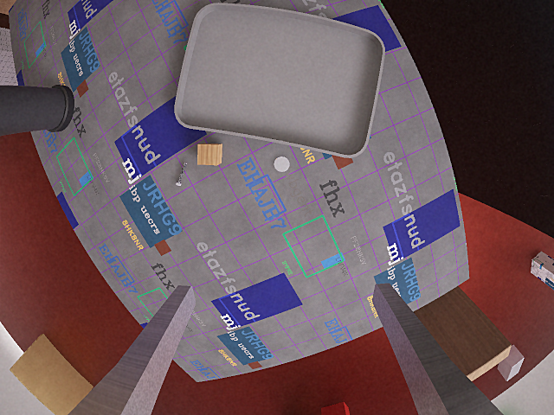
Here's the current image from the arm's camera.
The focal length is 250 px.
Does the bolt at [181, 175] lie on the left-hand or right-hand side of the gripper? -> Left.
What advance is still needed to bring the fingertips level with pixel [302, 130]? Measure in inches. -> ~10 in.
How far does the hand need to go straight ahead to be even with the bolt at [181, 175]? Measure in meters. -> ~0.26 m.
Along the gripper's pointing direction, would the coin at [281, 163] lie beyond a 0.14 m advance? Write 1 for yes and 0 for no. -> 1
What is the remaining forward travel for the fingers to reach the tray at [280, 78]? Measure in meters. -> ~0.26 m.
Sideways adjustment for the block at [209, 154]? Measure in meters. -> 0.10 m left.
